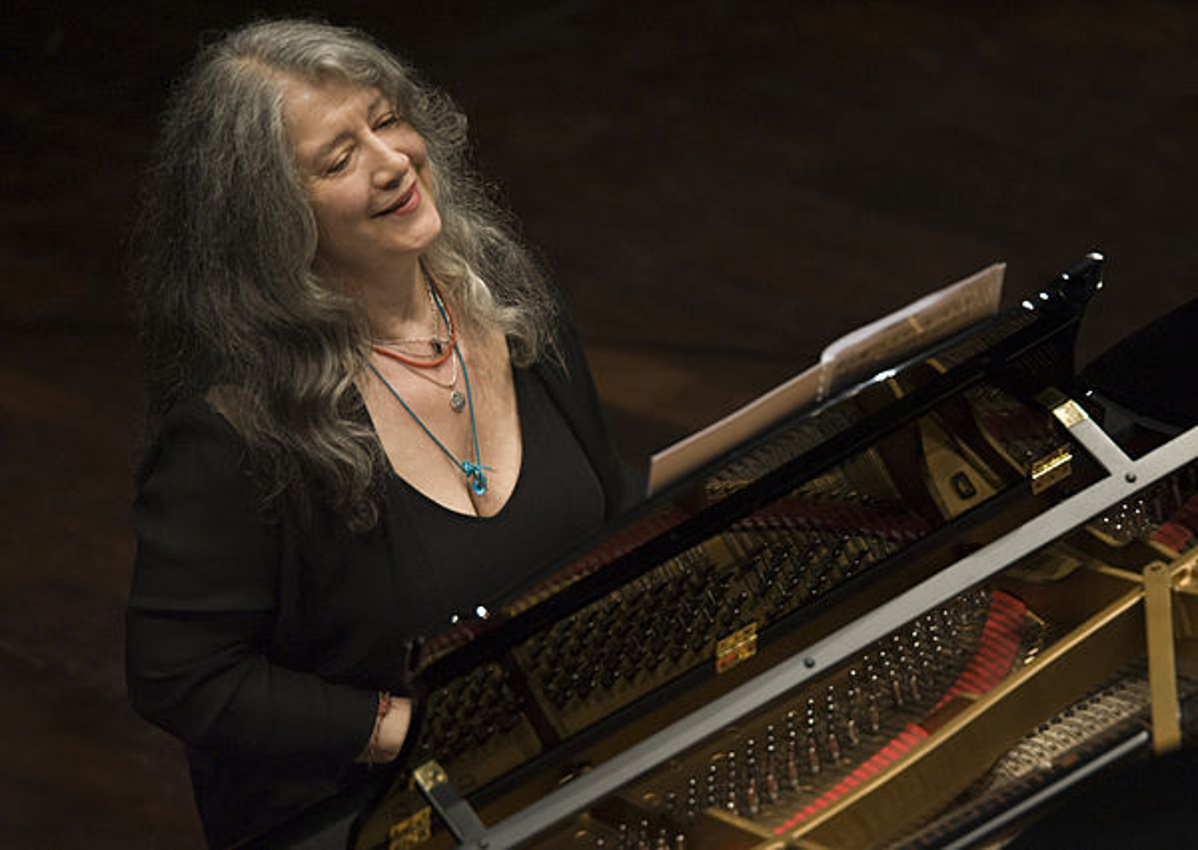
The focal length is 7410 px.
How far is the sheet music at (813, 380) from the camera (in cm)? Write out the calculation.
Edge pixels: (648, 468), (1003, 281)
True size: about 40.8 cm
Size in pixels = sqrt((1003 - 648)^2 + (468 - 281)^2) = 401 px
Depth = focal length * true size / size in pixels = 7410 * 40.8 / 401 = 753.9 cm
